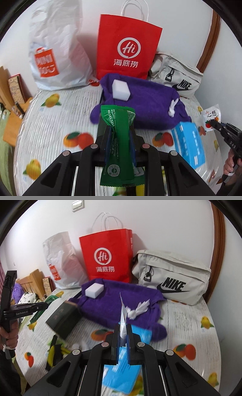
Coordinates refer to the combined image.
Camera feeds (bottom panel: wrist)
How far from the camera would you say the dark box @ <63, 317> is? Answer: 24.3 cm
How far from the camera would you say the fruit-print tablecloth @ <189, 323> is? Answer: 26.4 cm
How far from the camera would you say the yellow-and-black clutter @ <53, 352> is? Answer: 16.9 cm
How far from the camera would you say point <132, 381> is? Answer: 12.3 cm
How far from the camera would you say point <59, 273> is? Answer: 37.6 cm
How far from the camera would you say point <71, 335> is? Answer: 26.2 cm
